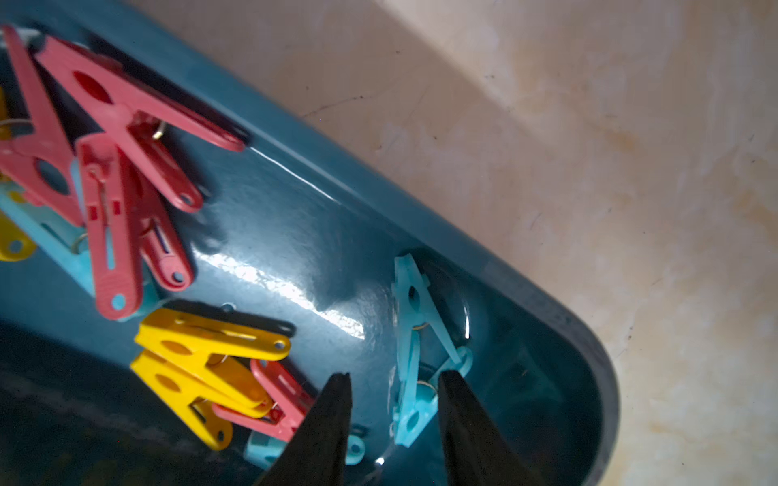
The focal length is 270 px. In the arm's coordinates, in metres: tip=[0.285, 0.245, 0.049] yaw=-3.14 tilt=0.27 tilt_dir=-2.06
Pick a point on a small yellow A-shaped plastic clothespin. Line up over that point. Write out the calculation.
Small yellow A-shaped plastic clothespin: at (195, 341)
Spot straight below the gripper: (381, 331)
Offset right in the picture: about -0.077 m
Offset up in the picture: about 0.007 m (measured in the arm's xy plane; from this camera angle, the point appears below the landing spot)
Picture right, in the arm's axes = (cos(yaw), sin(yaw)) = (cos(-3.14), sin(-3.14)) = (-1.000, -0.002)
Picture up, in the arm's axes = (-sin(yaw), cos(yaw)) = (0.002, -1.000)
Move = offset right * picture right + offset up * picture up = -0.077 * (-1.000, -0.002) + 0.007 * (0.002, -1.000) = (0.077, -0.007) m
New position = tip + move = (0.285, 0.245) + (0.077, -0.007) = (0.362, 0.238) m
Distance to move = sqrt(0.077^2 + (-0.007)^2) = 0.077 m
Lined up to begin with (within 0.02 m)? 0.077 >= 0.02, so no
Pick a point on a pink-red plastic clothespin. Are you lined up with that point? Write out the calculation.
Pink-red plastic clothespin: at (128, 108)
Spot straight below the gripper: (381, 331)
Offset right in the picture: about -0.081 m
Offset up in the picture: about 0.088 m
Picture right, in the arm's axes = (cos(yaw), sin(yaw)) = (cos(-3.14), sin(-3.14)) = (-1.000, -0.002)
Picture up, in the arm's axes = (-sin(yaw), cos(yaw)) = (0.002, -1.000)
Move = offset right * picture right + offset up * picture up = -0.081 * (-1.000, -0.002) + 0.088 * (0.002, -1.000) = (0.081, -0.088) m
New position = tip + move = (0.285, 0.245) + (0.081, -0.088) = (0.366, 0.157) m
Distance to move = sqrt(0.081^2 + (-0.088)^2) = 0.120 m
Lined up (within 0.02 m)? 0.120 >= 0.02, so no
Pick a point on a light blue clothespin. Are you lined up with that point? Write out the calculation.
Light blue clothespin: at (414, 410)
Spot straight below the gripper: (381, 331)
Offset right in the picture: about 0.015 m
Offset up in the picture: about -0.035 m
Picture right, in the arm's axes = (cos(yaw), sin(yaw)) = (cos(-3.14), sin(-3.14)) = (-1.000, -0.002)
Picture up, in the arm's axes = (-sin(yaw), cos(yaw)) = (0.002, -1.000)
Move = offset right * picture right + offset up * picture up = 0.015 * (-1.000, -0.002) + (-0.035) * (0.002, -1.000) = (-0.015, 0.035) m
New position = tip + move = (0.285, 0.245) + (-0.015, 0.035) = (0.270, 0.280) m
Distance to move = sqrt((-0.015)^2 + 0.035^2) = 0.038 m
Lined up (within 0.02 m)? 0.038 >= 0.02, so no
